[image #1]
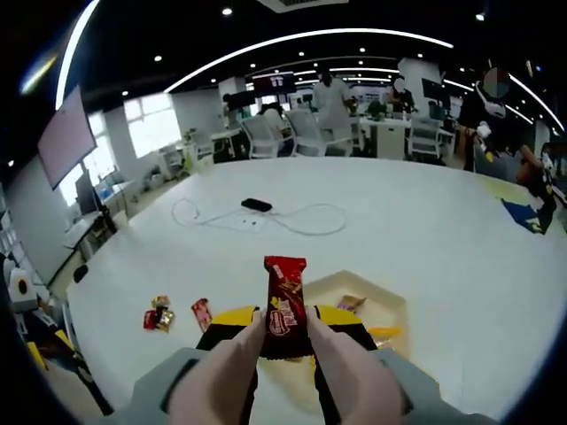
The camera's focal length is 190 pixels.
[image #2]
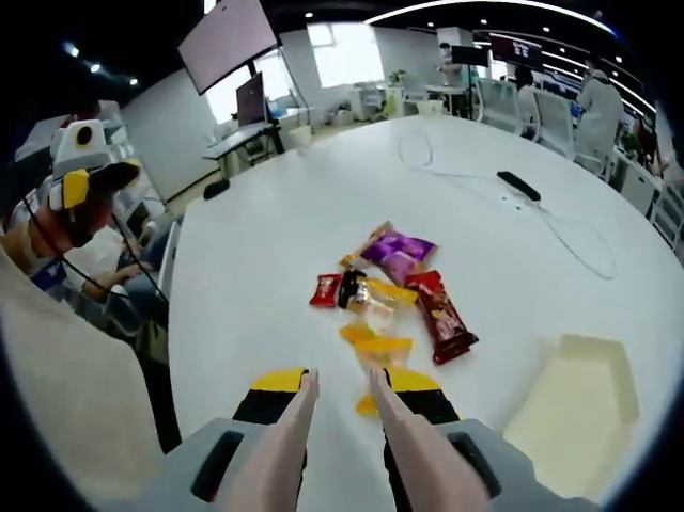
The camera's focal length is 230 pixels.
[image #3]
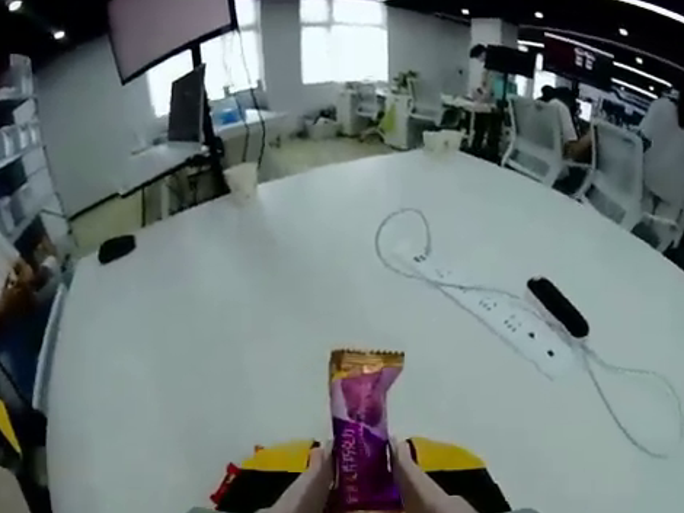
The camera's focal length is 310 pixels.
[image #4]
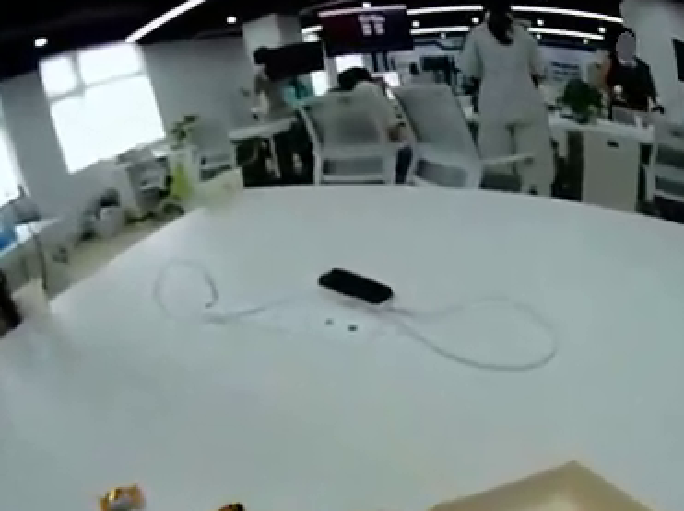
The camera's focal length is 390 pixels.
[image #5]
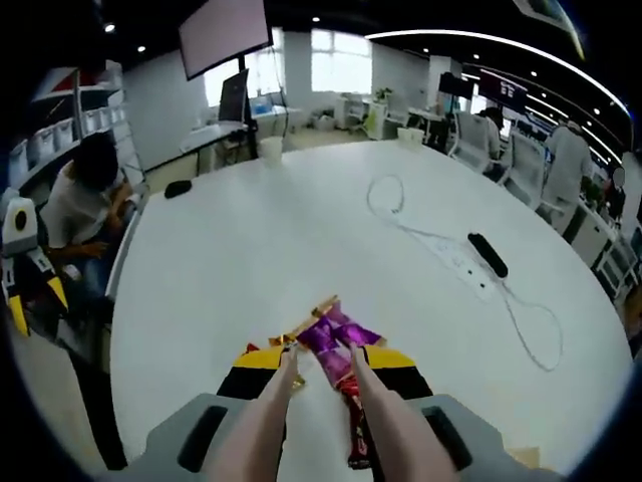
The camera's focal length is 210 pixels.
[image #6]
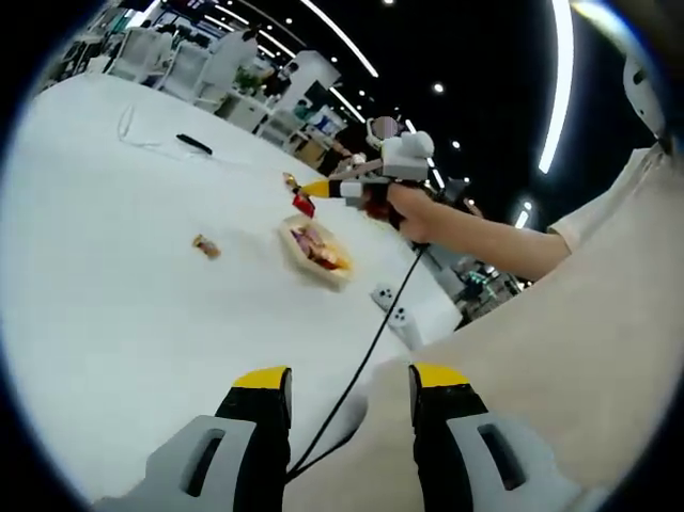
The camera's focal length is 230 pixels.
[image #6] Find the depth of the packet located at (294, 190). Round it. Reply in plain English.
Estimated at 35 centimeters.
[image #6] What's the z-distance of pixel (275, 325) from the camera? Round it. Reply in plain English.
29 centimeters or so.
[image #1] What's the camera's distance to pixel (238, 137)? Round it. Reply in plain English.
Roughly 367 centimeters from the viewpoint.
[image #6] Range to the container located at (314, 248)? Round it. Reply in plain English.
The camera is 51 centimeters from the container located at (314, 248).
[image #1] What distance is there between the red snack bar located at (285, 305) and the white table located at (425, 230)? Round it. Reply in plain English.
Looks like 42 centimeters.
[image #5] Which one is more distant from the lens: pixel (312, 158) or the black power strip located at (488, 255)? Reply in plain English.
Pixel (312, 158) is further away.
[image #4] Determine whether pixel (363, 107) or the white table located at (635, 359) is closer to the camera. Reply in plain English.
The white table located at (635, 359) is closer to the camera.
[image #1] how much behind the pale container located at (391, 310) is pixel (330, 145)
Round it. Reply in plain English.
Roughly 133 centimeters farther from the camera.
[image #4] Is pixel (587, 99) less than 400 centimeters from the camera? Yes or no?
yes
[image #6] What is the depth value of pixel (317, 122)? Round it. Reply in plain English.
Maybe 449 centimeters.
